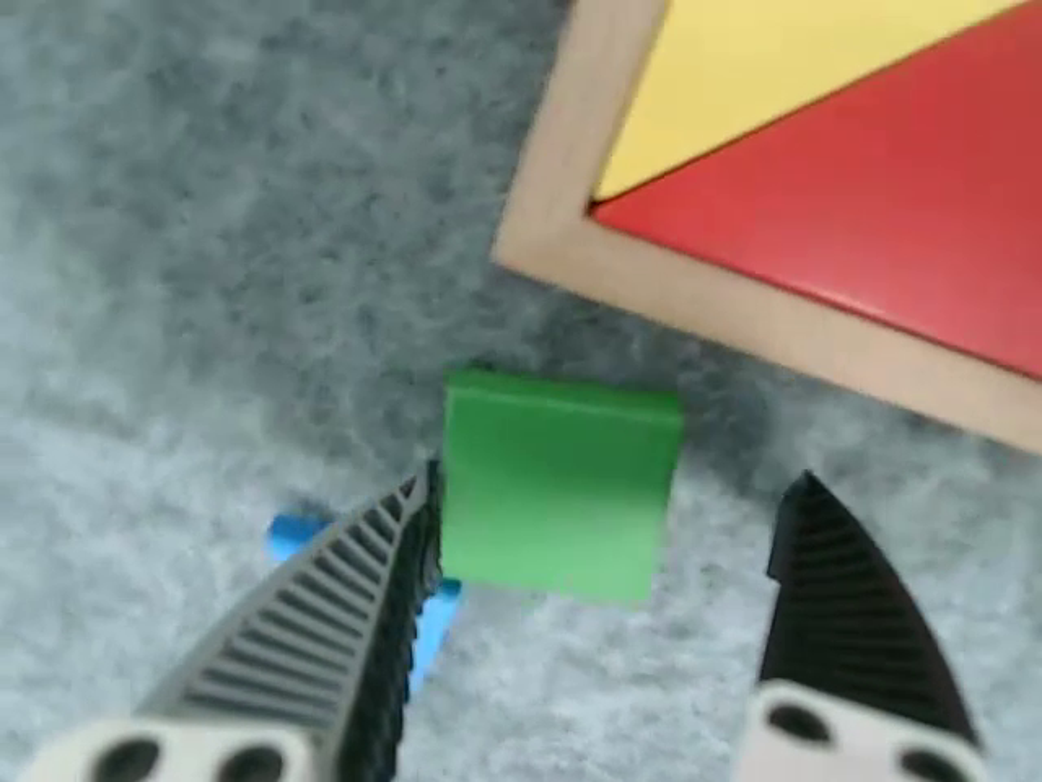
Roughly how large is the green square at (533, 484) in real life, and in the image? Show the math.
Physical span ≈ 3.4 cm
Edge pixels: (443, 474), (668, 500)
Span in pixels = √((668 - 443)² + (500 - 474)²) = 226 px
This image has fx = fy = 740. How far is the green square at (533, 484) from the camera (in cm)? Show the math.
Depth = focal length · physical span / span in pixels = 740 · 3.4 / 226 = 11.1 cm
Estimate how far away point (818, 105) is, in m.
0.09
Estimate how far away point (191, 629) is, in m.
0.14
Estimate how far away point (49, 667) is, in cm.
14.5
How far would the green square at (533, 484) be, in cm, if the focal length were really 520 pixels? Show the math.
Depth = focal length · physical span / span in pixels = 520 · 3.4 / 226 = 7.8 cm
